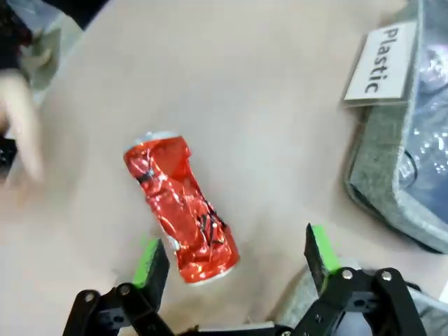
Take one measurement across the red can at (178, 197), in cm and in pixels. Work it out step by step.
Actual size ≈ 12.4 cm
Edge pixels: (147, 134), (217, 276)
Apparent size = √((217 - 147)² + (276 - 134)²) = 158 px
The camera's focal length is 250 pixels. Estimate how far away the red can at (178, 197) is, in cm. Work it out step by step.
Distance = focal length · actual size / apparent size = 250 · 12.4 / 158 = 19.6 cm
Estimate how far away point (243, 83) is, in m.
0.244
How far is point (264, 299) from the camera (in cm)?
23.5
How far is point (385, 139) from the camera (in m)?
0.186
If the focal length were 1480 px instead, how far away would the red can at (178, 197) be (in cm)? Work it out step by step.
Distance = focal length · actual size / apparent size = 1480 · 12.4 / 158 = 116.2 cm
